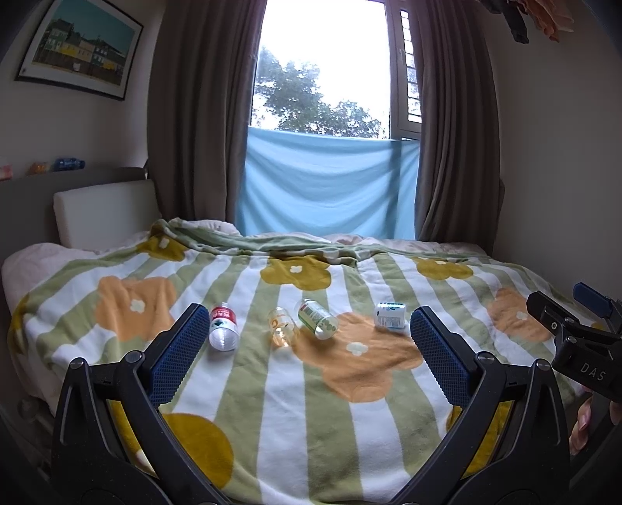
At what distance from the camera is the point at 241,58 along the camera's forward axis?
0.976m

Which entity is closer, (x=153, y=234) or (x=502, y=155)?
(x=153, y=234)

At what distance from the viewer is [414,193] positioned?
4.485ft

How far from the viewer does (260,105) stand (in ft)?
4.097

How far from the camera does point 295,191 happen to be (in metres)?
1.360

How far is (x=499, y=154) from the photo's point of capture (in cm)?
107.0

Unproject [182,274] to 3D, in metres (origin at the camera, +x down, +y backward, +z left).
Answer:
(0.115, -0.680, 0.412)

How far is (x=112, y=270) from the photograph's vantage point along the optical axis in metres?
0.536

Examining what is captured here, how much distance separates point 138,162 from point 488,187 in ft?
6.883

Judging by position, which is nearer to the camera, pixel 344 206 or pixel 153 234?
pixel 153 234

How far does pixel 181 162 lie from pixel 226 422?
1.237 m

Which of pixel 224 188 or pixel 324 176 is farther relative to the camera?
pixel 324 176

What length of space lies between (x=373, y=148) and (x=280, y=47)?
0.889 metres

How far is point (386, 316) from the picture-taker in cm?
53.6

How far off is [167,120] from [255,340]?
1.230 metres

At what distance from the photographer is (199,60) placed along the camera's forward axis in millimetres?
945

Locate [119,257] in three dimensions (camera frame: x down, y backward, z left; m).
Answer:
(0.065, -0.624, 0.655)

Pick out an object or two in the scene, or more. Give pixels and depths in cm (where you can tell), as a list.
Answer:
- headboard cushion [100, 212]
- blue label [390, 315]: 53.3 cm
- striped flower blanket [311, 408]: 32.3 cm
- red-label bottle [222, 325]: 44.4 cm
- green-label bottle [317, 318]: 50.5 cm
